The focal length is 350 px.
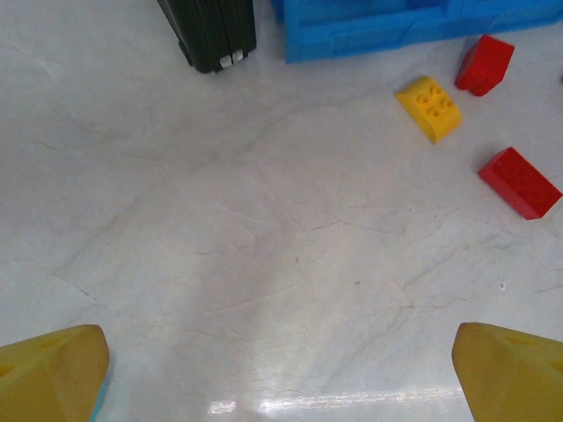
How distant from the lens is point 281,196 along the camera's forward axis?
33.3 cm

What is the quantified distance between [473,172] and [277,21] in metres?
0.250

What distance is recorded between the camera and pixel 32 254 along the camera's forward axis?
325 mm

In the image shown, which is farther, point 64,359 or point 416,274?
point 416,274

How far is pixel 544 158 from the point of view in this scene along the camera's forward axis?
1.107 ft

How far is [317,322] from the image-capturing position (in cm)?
31.7

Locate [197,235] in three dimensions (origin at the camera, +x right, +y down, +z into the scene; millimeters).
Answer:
(-75, 22, 328)

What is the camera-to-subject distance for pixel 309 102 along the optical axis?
34.5 centimetres

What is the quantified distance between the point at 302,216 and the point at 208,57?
0.167 m

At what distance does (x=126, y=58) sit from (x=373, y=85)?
10.01 inches

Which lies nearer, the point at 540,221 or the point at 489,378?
the point at 489,378

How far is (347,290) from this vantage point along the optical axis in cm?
32.1

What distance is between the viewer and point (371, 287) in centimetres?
32.1

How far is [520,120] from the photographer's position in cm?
34.3

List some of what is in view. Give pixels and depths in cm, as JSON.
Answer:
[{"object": "black panel", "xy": [211, 32], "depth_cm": 27.6}]

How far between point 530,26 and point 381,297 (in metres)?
0.302

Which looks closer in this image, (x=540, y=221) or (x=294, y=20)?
(x=294, y=20)

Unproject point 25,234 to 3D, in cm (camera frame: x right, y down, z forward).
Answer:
(-24.1, 2.1, 32.8)
